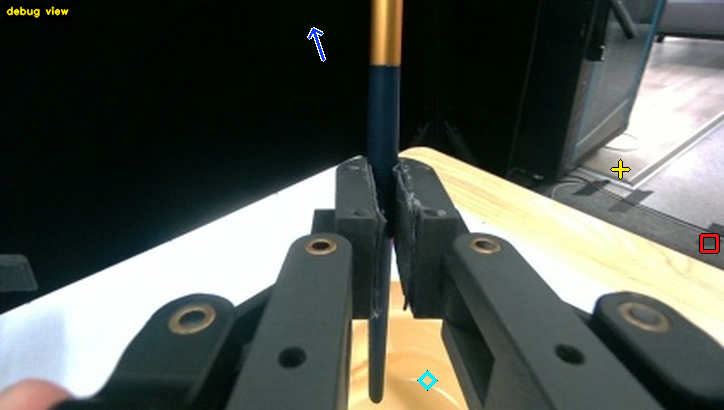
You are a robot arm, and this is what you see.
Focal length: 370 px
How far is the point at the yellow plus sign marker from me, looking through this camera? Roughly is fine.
I'd say 157 cm.
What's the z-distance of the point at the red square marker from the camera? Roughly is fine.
About 118 cm.
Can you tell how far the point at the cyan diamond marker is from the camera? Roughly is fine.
Around 23 cm.
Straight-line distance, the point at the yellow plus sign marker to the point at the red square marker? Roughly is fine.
47 cm or so.
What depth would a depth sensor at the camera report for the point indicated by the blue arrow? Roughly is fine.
Roughly 84 cm from the viewpoint.
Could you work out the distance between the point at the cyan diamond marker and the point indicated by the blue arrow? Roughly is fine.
They're about 81 cm apart.
